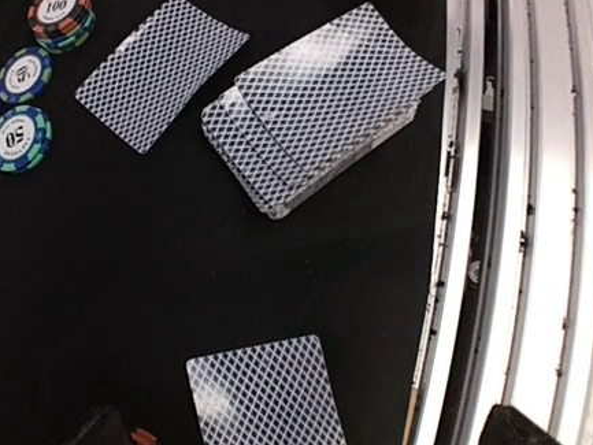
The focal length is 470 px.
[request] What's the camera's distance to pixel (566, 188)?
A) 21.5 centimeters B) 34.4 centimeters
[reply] A)
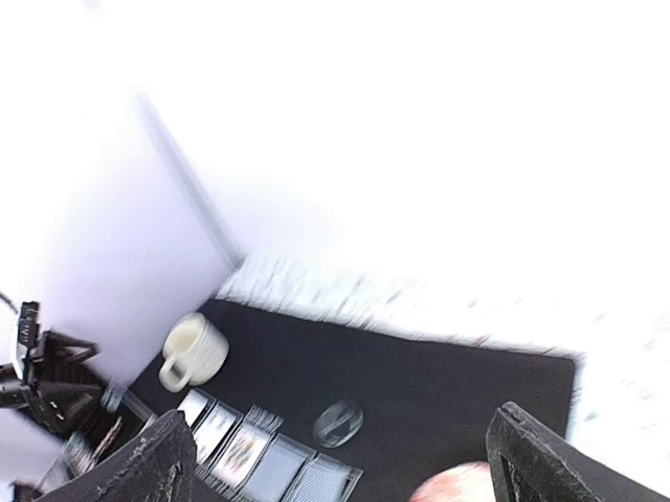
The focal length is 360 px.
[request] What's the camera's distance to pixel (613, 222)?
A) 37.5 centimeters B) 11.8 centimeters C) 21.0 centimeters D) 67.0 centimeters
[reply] A)
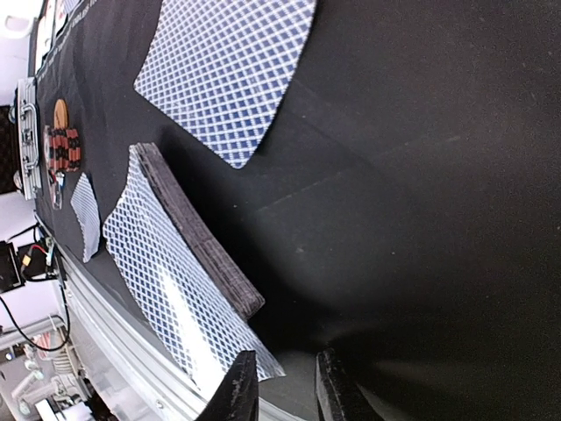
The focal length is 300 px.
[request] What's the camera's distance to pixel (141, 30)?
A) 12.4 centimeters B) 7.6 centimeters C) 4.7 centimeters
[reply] A)
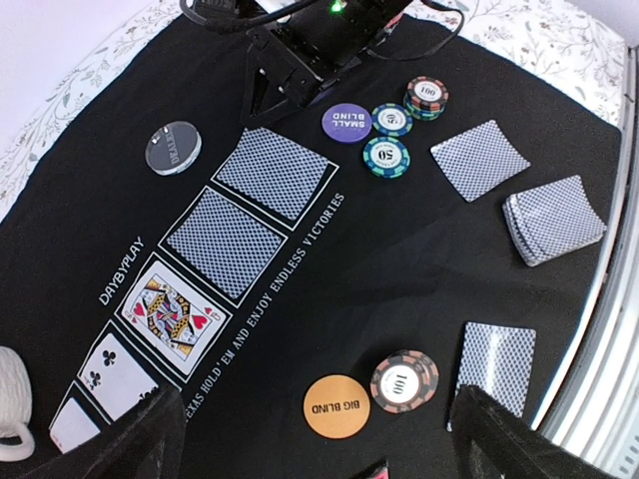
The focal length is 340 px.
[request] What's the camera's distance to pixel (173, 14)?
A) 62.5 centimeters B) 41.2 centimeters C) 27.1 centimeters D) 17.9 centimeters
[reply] B)
